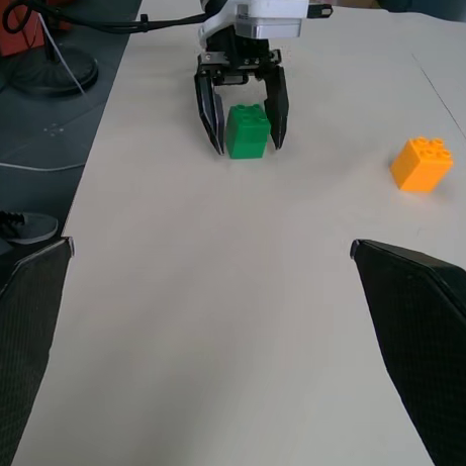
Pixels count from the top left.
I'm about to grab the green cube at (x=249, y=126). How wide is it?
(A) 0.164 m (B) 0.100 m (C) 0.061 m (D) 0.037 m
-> D
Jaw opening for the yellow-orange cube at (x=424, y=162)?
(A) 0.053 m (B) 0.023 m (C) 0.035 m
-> A
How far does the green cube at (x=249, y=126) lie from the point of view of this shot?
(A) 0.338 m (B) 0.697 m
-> A
